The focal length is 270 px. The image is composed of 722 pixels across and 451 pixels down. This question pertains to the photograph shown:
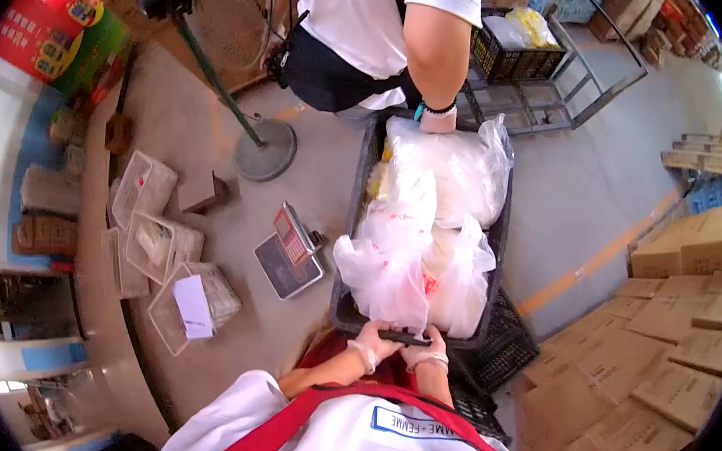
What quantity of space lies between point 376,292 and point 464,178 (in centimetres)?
29.2

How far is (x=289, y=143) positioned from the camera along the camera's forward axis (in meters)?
1.49

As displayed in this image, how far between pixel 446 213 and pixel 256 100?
4.895 ft

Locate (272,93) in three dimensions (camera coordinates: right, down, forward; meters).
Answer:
(-0.556, -0.829, 1.446)

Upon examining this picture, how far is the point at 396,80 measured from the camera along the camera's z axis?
18.42 inches

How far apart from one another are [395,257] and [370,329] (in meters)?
0.17

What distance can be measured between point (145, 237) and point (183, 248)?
358 mm

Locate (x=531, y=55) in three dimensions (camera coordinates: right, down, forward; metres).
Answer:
(0.888, -0.869, 0.940)

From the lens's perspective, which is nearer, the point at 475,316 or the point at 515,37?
the point at 475,316

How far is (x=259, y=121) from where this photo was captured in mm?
1525

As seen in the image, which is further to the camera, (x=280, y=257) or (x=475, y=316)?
(x=280, y=257)

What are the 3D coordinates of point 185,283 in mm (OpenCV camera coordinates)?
(-942, 321, 1179)

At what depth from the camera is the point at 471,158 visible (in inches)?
20.25

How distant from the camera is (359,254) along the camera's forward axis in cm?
40.8

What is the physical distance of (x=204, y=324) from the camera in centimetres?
112.5

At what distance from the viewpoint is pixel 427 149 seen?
1.710ft

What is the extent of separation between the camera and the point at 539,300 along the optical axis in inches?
71.21

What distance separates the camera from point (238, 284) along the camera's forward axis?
56.83 inches

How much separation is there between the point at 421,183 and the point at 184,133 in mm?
2042

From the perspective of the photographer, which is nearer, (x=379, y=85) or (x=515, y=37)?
(x=379, y=85)

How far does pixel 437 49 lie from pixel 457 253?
33.3cm
